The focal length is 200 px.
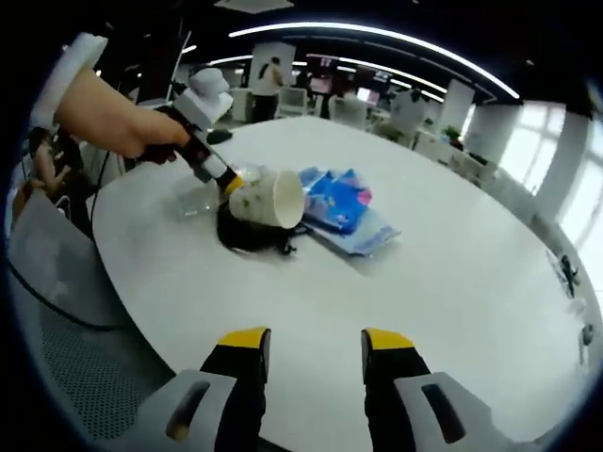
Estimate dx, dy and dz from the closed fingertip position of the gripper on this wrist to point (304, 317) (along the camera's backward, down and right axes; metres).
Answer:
(-0.065, 0.029, -0.018)

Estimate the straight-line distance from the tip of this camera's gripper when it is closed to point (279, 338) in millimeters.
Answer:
75

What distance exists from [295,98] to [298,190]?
9.122 ft

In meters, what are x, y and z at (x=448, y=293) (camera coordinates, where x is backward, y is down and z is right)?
(-0.242, 0.088, 0.207)

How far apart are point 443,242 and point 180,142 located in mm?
463

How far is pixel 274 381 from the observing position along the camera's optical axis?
13.9 centimetres

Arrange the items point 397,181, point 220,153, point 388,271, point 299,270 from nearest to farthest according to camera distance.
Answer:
point 299,270, point 388,271, point 220,153, point 397,181

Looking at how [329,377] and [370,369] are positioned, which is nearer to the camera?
[370,369]

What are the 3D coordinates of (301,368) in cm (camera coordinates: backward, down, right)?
(-15.2, 12.1, -0.9)

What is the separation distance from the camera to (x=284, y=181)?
0.226 metres

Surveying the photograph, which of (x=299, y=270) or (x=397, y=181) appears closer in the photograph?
(x=299, y=270)

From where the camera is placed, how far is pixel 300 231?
283mm

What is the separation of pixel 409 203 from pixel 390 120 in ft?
8.468

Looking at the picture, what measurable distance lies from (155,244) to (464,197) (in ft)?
2.927

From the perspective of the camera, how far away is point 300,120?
0.899 m

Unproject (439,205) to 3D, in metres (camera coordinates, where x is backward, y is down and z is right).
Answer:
(-0.456, -0.080, 0.346)

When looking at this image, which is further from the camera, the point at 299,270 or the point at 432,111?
the point at 432,111

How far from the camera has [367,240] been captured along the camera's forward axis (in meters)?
0.271

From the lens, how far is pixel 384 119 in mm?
2505

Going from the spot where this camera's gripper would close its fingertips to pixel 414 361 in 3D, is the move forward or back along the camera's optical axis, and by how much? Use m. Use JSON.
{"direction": "back", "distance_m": 0.061}

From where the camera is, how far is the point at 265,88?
2.492 metres

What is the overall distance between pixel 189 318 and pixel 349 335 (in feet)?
0.541

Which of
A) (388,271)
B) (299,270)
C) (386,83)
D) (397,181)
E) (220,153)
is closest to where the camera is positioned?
(299,270)

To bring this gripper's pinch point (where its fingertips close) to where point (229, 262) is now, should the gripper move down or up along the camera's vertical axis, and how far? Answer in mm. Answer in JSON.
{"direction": "up", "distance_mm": 23}

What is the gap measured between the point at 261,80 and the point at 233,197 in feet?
11.027

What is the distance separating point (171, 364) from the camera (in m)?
0.122

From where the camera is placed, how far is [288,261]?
0.244m
